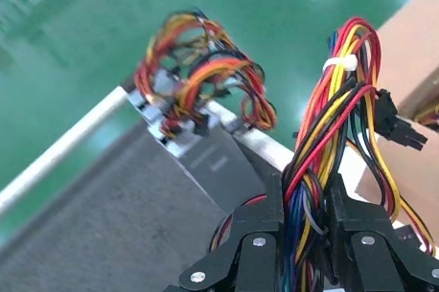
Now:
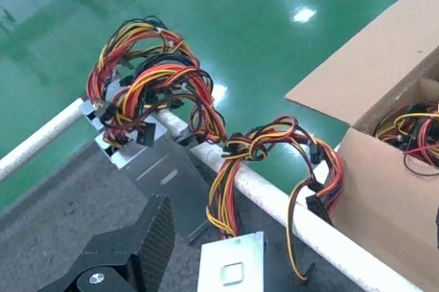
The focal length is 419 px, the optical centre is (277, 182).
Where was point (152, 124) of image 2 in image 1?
[206, 116]
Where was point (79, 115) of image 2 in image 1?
[123, 103]
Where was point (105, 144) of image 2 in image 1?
[160, 133]
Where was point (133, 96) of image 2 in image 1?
[192, 90]
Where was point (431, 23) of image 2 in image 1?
out of view
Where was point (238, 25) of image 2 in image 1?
[254, 0]
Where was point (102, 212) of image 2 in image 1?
[148, 195]
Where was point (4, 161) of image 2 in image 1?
[53, 149]
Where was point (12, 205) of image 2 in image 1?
[62, 190]
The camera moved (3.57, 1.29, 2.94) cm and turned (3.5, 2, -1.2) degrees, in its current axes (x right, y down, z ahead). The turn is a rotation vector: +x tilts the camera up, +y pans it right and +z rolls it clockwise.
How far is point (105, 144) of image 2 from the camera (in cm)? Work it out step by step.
Match in image 1: (160, 133)
Lens distortion: small
Without the rotation = (160, 133) rotated by (-3.5, -2, 1.2) degrees = (146, 156)
Parallax in x = 146 − 105 = 41 px
Pixels from centre = 146 − 277 = -131 px
Depth = (focal length × move right − pixels from centre × move ahead) ÷ parallax = (419 × 3.57 − (-131) × 2.94) ÷ 41 = (1495.83 − (-385.14)) ÷ 41 = 1880.97 ÷ 41 = 45.9 cm
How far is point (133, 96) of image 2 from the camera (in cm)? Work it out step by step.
Match in image 1: (192, 90)
Lens distortion: small
Without the rotation = (192, 90) rotated by (-3.5, -2, 1.2) degrees = (179, 114)
Parallax in x = 179 − 133 = 46 px
Pixels from centre = 179 − 277 = -98 px
Depth = (focal length × move right − pixels from centre × move ahead) ÷ parallax = (419 × 3.57 − (-98) × 2.94) ÷ 46 = (1495.83 − (-288.12)) ÷ 46 = 1783.95 ÷ 46 = 38.8 cm
